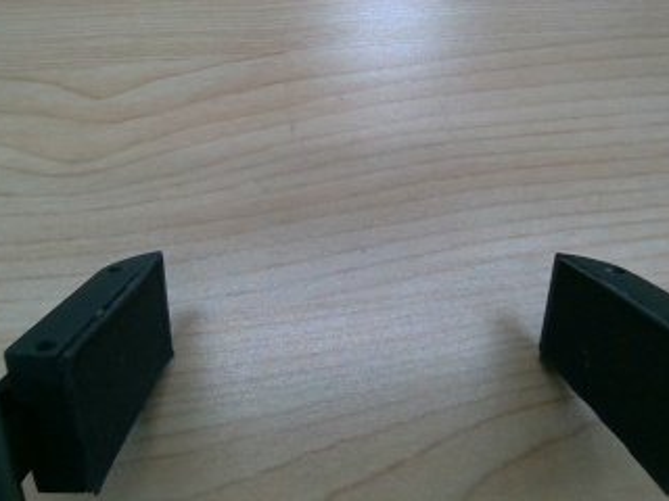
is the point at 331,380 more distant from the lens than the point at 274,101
No.
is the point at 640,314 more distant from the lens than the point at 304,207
No.
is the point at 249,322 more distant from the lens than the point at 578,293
Yes.
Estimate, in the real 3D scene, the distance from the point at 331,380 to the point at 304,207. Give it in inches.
Approx. 1.9 inches.
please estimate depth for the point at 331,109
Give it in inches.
Approx. 5.6 inches.
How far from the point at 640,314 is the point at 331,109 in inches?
Approx. 4.0 inches.
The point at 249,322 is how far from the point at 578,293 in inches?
Approx. 2.8 inches.
